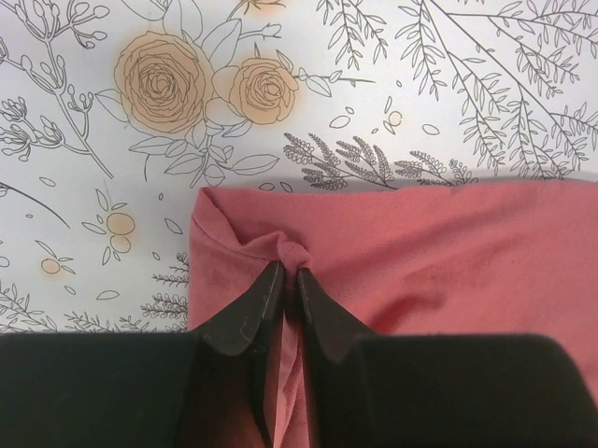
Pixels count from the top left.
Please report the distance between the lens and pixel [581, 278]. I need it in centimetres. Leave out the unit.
18.2
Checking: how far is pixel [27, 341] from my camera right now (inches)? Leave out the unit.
1.3
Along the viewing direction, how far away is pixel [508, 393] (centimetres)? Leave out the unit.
3.1
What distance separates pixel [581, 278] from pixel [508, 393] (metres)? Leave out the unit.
0.198
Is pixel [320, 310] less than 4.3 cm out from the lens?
no
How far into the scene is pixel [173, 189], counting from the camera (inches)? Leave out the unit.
6.4
